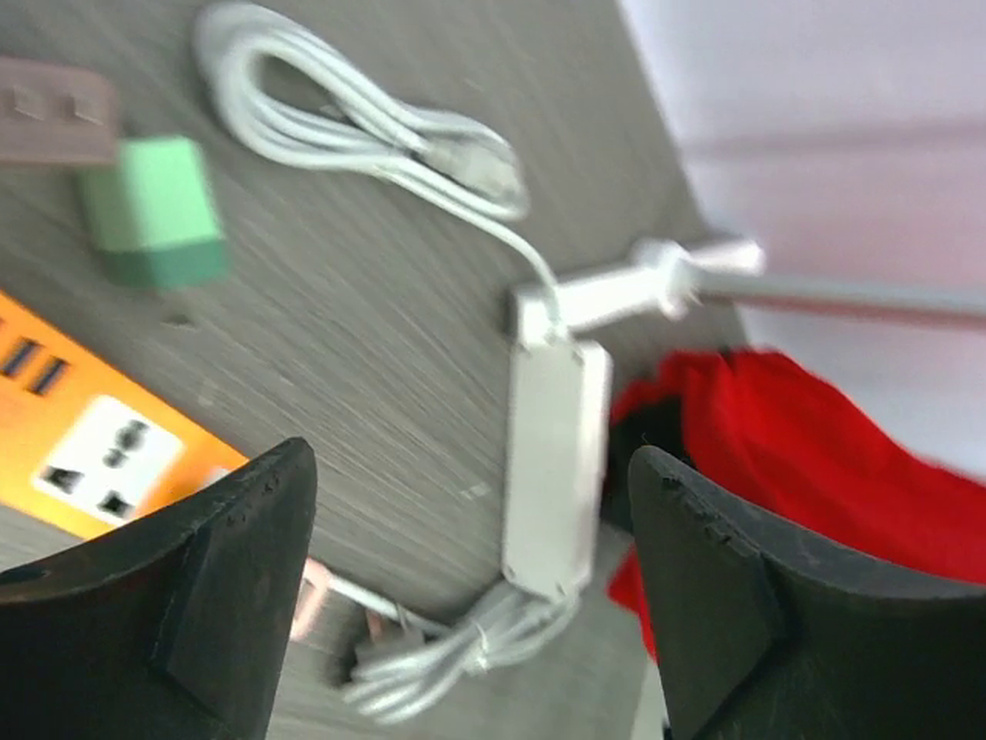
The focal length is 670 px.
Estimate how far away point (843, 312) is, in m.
0.439
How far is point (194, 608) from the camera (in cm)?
8.5
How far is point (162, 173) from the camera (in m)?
0.202
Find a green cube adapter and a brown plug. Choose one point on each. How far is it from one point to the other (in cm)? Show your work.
Green cube adapter: pixel (147, 196), depth: about 20.0 cm
Brown plug: pixel (11, 111), depth: about 16.7 cm
Gap in the image plane: about 2.2 cm
Depth gap = 20.0 - 16.7 = 3.3 cm
Distance = sqrt(gap in the image plane^2 + depth gap^2) = sqrt(2.2^2 + 3.3^2) = 4.0 cm
